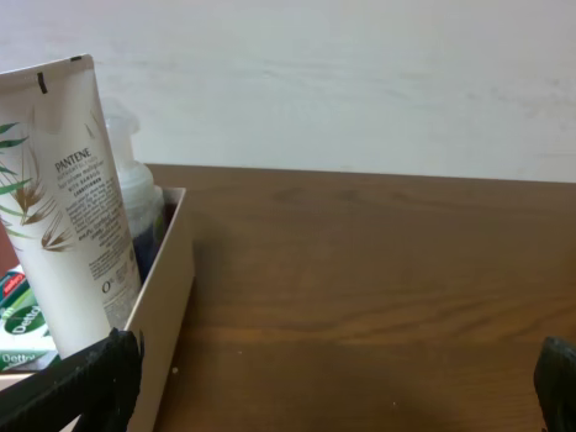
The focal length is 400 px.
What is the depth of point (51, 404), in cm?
6.7
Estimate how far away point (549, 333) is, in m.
0.357
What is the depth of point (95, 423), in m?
0.082
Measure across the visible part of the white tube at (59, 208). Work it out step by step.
True span: about 5.6 cm
Edges: (3, 221), (119, 195)
Apparent span = sqrt((119 - 3)^2 + (221 - 195)^2) = 119 px
